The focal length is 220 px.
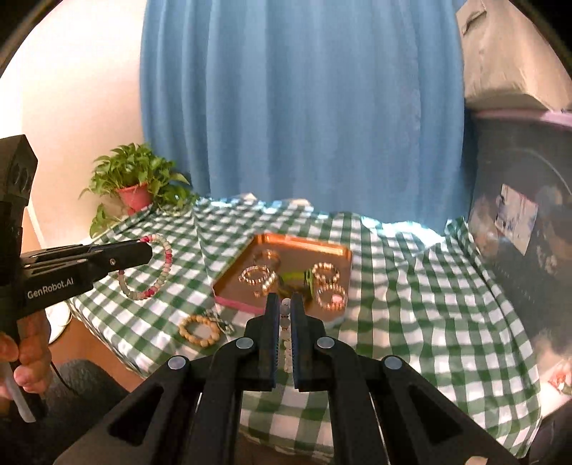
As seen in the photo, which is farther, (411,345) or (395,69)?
(395,69)

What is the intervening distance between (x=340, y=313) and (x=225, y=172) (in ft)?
2.120

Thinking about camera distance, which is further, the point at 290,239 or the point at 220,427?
the point at 290,239

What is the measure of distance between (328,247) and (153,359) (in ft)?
1.471

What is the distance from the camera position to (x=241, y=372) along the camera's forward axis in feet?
0.216

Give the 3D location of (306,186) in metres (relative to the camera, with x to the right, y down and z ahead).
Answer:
(0.073, -0.193, 0.739)

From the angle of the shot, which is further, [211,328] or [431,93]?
[431,93]

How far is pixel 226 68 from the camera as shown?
1.857 ft

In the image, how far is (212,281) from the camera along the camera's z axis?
0.432 meters

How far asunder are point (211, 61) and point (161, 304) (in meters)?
0.758

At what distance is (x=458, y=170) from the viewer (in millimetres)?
447

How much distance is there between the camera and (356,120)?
20.38 inches

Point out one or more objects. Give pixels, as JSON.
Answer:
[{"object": "tan beaded bracelet", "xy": [199, 331]}, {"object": "pale bead bracelet", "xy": [285, 324]}]

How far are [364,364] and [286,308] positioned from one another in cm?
6.2

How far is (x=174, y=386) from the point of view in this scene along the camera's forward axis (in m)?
0.052

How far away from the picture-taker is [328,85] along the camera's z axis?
489 mm

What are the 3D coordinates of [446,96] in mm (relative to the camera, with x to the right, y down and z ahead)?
(442, -401, 375)

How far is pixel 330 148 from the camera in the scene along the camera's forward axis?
0.584 metres
